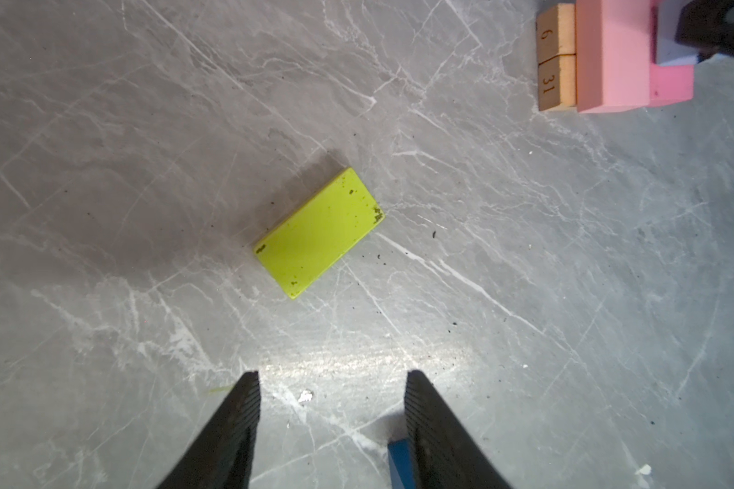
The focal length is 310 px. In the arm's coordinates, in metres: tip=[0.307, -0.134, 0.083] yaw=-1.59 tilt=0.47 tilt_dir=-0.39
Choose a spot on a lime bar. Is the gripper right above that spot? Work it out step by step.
Lime bar: at (319, 232)
Where the gripper would land: (306, 311)
Error right in the image: about 0.005 m
Error up in the image: about 0.041 m
Image right, in the arm's axes = (cos(yaw), sin(yaw)) = (cos(-1.59), sin(-1.59)) = (-0.019, -1.000)
Image up, in the arm's axes = (-sin(yaw), cos(yaw)) = (1.000, -0.019)
Move = error right * image right + error up * image up = 0.005 * (-0.019, -1.000) + 0.041 * (1.000, -0.019) = (0.041, -0.006) m
Target = tip + move = (0.307, -0.134) + (0.041, -0.006) = (0.348, -0.140) m
Length of the move = sqrt(0.041^2 + (-0.006)^2) = 0.041 m
Lined up (within 0.02 m)? 0.041 >= 0.02, so no
